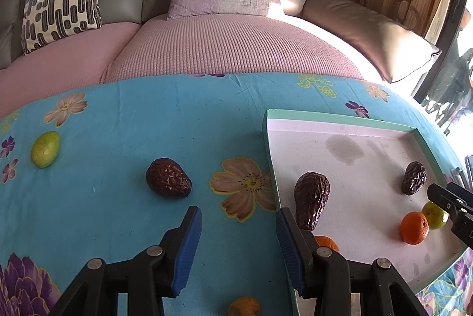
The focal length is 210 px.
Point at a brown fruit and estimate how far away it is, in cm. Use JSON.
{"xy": [168, 178], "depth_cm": 17.7}
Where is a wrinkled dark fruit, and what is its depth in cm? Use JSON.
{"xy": [311, 199], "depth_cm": 17.0}
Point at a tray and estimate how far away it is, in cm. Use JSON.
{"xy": [342, 117], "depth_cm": 24.9}
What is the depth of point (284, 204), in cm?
19.3
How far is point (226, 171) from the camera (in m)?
0.215
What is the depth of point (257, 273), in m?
0.153
